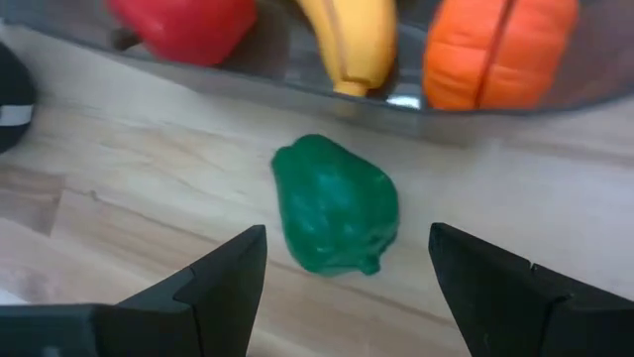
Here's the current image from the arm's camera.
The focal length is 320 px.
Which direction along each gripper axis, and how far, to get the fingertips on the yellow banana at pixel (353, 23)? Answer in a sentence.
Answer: To land the fingertips on the yellow banana at pixel (353, 23), translate the gripper 0.2 centimeters to the right, 6.8 centimeters up and 3.4 centimeters forward.
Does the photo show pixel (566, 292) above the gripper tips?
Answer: No.
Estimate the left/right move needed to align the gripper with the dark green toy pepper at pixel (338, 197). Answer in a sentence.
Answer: The off-center distance of the dark green toy pepper at pixel (338, 197) from the gripper centerline is 0.4 centimeters to the left.
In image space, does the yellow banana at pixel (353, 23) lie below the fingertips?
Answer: No.
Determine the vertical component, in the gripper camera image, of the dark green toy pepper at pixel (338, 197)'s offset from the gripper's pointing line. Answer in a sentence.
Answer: The up/down offset of the dark green toy pepper at pixel (338, 197) from the tool axis, in the tool frame, is 1.3 centimeters up.
